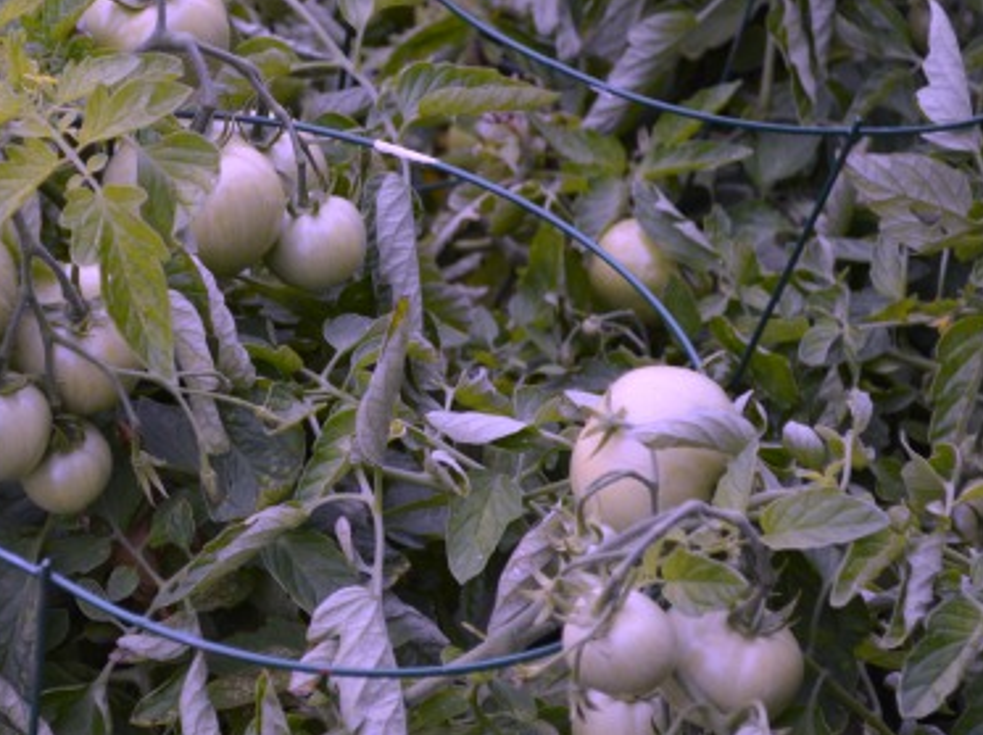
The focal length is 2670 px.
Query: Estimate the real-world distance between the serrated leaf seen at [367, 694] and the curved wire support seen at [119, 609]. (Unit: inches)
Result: ~4.3 inches
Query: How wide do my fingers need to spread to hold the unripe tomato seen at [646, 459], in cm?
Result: ~7.7 centimetres
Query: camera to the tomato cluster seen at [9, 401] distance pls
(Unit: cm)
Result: ~110.8 centimetres
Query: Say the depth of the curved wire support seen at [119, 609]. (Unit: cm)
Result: ~110.4 centimetres
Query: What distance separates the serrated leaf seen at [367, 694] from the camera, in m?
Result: ~1.075 metres
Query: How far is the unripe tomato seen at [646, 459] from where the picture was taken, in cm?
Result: ~110.2 centimetres
